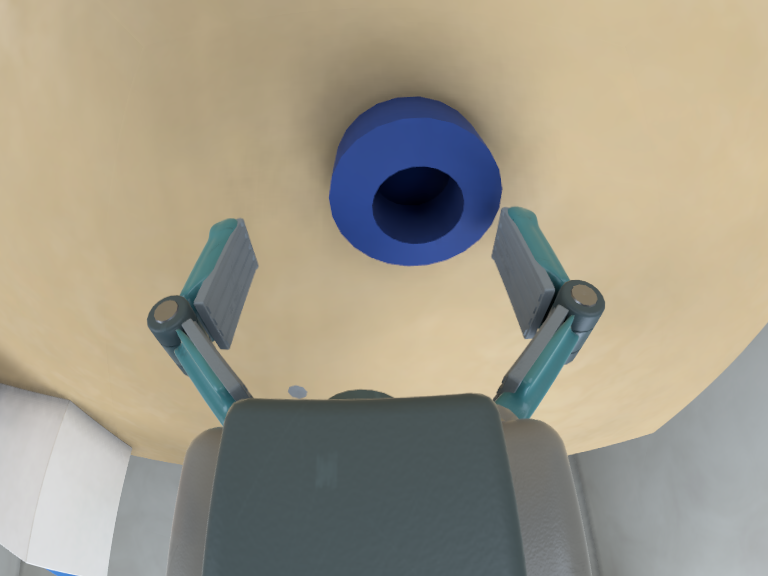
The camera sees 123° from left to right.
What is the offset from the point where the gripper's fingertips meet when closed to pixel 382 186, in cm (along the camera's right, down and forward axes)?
(0.4, -2.6, 2.6)

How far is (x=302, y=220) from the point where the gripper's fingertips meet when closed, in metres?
0.060

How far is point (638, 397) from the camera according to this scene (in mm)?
378

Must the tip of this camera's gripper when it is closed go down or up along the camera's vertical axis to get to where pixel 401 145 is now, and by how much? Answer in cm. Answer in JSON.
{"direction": "up", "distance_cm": 3.0}

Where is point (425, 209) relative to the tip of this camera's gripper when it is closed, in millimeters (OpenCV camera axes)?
(24, -16, 29)

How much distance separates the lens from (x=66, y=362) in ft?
0.942

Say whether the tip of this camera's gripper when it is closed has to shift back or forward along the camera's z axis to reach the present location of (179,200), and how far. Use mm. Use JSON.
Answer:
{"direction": "forward", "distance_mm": 29}

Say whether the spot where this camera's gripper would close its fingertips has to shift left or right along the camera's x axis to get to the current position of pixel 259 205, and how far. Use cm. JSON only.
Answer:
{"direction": "left", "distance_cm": 5.9}

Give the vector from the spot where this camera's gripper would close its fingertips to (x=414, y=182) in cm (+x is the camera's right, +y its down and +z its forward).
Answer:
(1.8, -2.8, 2.5)

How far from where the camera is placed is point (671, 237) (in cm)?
18.8

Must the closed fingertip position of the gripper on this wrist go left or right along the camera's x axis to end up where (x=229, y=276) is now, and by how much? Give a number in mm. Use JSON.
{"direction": "left", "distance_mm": 48}

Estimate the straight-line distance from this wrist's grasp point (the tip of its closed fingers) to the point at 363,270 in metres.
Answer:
0.071

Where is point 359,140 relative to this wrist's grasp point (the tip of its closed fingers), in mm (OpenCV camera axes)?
(-4, -32, -16)

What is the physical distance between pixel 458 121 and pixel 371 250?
0.215ft

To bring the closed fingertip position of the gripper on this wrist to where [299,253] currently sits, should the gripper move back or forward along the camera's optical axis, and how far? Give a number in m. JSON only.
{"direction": "forward", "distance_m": 0.059}

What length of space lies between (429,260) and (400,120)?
0.217 ft

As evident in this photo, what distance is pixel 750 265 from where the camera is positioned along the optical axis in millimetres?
208

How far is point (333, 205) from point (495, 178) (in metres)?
0.065

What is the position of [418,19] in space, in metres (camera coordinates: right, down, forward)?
(0.013, -0.104, 0.111)

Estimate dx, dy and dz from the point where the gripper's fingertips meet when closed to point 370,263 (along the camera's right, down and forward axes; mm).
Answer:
(-3, 7, 66)
